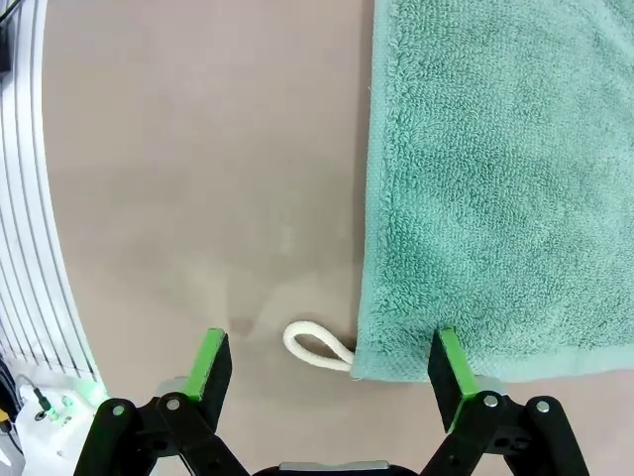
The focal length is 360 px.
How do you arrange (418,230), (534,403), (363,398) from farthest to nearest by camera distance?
(363,398)
(418,230)
(534,403)

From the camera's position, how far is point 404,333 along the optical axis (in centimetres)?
14.7

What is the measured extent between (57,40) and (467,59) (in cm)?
17.5

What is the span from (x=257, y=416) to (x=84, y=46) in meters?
0.198

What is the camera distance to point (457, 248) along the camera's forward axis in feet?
0.435

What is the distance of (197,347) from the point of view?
0.526 feet

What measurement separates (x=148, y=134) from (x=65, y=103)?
5.0 centimetres

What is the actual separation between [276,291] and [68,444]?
1.318 ft

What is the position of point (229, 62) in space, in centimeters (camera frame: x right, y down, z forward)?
(-3.2, -6.6, 11.6)

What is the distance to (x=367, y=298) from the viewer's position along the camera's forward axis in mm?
143

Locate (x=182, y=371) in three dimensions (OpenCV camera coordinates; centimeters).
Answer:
(-6.9, 6.4, 16.7)

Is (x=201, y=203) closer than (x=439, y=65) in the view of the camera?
No

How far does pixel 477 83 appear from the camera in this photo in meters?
0.112

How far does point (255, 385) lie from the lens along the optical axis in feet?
0.542

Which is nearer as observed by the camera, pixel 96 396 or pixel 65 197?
pixel 65 197

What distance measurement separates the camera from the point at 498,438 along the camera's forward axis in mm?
83

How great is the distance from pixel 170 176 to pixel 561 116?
156 mm

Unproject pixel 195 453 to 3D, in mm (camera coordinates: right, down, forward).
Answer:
(-29, 48, 71)

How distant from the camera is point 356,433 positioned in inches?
6.78

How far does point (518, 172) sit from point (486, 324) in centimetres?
6.7

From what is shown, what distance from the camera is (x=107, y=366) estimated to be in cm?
17.3

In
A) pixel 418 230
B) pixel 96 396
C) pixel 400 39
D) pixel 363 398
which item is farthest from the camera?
pixel 96 396

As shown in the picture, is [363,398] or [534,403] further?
[363,398]
